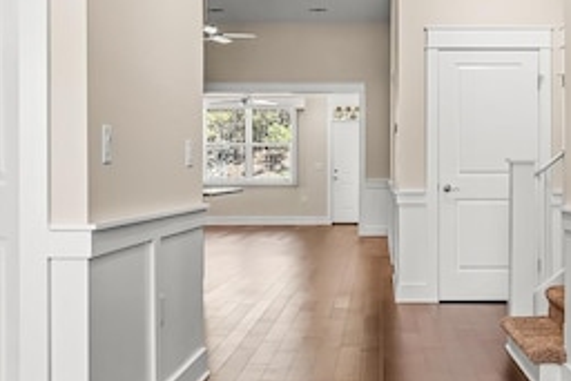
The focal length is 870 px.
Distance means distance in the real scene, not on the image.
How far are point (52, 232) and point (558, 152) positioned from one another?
178 inches

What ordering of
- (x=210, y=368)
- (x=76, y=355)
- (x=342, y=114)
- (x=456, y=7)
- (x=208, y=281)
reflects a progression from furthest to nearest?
(x=342, y=114) > (x=208, y=281) > (x=456, y=7) > (x=210, y=368) > (x=76, y=355)

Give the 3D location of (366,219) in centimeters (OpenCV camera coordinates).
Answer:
(123, 43, 1286)

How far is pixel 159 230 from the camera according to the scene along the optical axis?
347cm

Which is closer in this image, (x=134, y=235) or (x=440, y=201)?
(x=134, y=235)

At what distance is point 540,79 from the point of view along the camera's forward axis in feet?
21.3

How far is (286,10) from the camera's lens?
12198mm

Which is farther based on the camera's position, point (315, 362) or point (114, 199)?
point (315, 362)

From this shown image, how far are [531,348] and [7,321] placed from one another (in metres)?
2.38

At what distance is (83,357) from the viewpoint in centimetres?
272

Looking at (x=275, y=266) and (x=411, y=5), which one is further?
(x=275, y=266)

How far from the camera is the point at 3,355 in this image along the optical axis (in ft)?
9.82

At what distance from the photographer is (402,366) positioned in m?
4.44

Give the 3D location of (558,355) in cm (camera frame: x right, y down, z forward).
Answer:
(127, 77, 392)

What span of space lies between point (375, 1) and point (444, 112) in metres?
5.43

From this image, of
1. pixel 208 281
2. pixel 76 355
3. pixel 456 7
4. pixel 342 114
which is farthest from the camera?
pixel 342 114

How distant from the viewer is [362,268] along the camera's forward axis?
885 cm

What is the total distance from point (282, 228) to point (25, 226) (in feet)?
39.0

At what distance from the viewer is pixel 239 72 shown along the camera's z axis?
1289 centimetres

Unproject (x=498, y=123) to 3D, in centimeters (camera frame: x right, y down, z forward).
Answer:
(165, -52, 654)

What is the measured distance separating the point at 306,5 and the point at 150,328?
919 centimetres

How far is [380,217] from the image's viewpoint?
12.8 metres

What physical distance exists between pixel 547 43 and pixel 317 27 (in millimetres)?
6627
